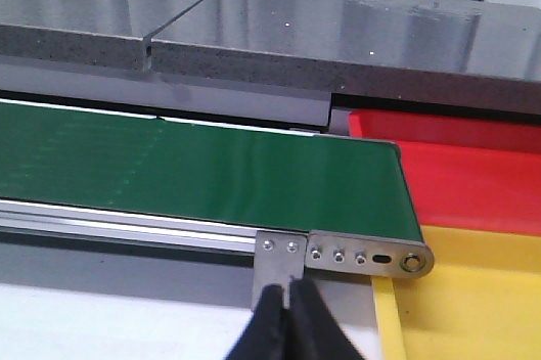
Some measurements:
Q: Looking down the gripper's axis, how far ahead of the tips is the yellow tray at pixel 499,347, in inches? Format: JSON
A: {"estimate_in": 7.2}
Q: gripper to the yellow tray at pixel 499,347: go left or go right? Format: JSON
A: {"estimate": "right"}
